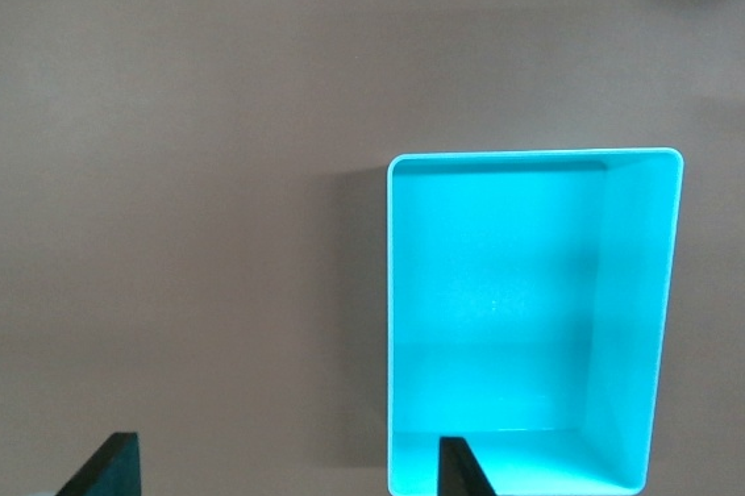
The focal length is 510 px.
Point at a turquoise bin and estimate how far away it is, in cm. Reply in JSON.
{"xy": [529, 258], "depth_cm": 52.9}
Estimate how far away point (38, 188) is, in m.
0.52
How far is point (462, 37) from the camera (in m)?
0.48
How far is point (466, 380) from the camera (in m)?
0.56
